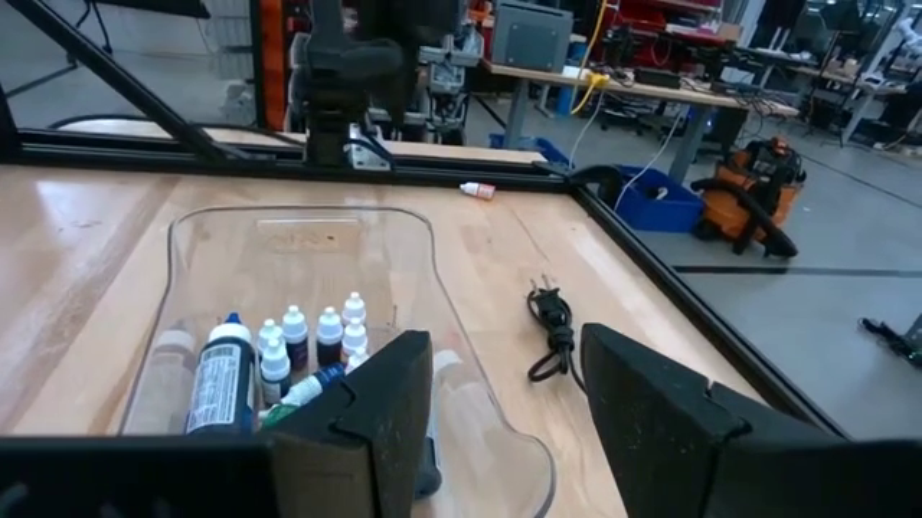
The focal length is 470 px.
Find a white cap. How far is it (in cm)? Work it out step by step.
Location: (327, 323)
Edge pixels: (329, 307), (329, 344)
Size in the image = 344 − 307 = 37 px
True size ≈ 2.6 cm
Depth = focal length × true size ÷ size in the image = 470 × 2.6 ÷ 37 = 33.0 cm
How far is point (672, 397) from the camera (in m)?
0.069
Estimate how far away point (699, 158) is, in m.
3.643
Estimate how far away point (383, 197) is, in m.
0.596
